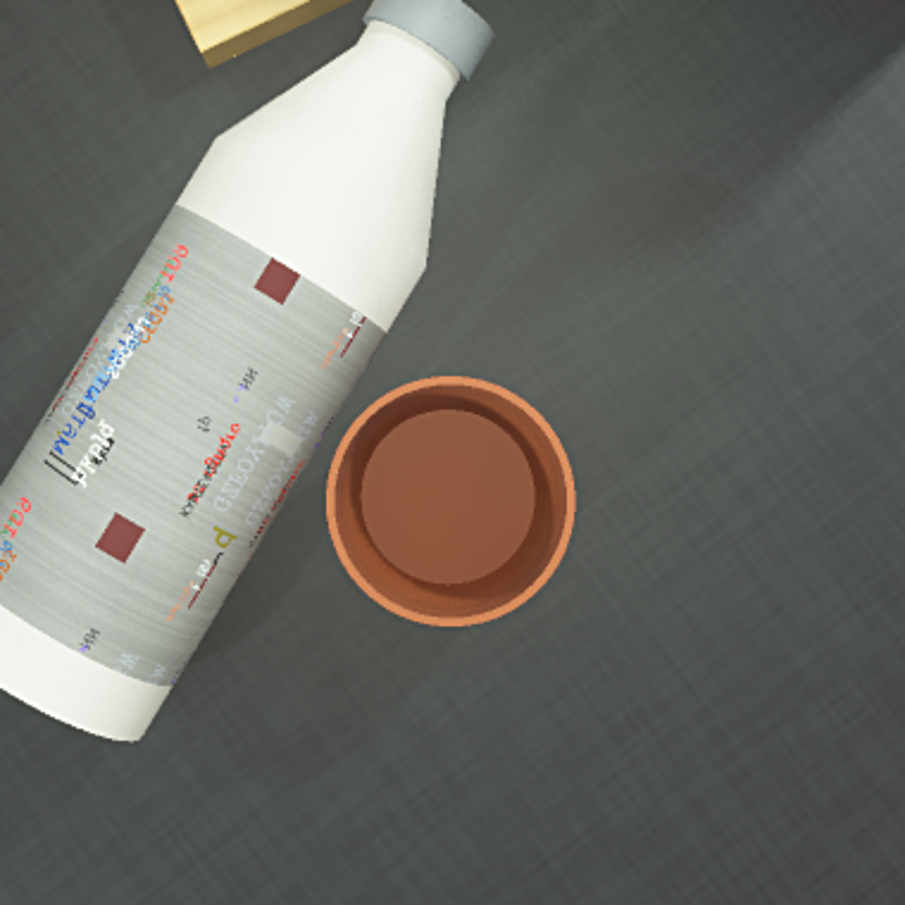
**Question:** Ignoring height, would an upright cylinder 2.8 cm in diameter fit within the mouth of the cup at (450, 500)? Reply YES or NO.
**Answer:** YES

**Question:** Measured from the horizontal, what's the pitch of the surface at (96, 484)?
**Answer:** 12 deg

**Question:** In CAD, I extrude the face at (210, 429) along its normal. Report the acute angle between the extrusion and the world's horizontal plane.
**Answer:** 72 deg

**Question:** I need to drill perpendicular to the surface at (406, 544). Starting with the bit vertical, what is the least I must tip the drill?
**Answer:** 0 deg

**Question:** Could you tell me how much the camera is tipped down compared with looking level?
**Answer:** 89 deg

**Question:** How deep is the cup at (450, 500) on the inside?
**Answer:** 5.3 cm

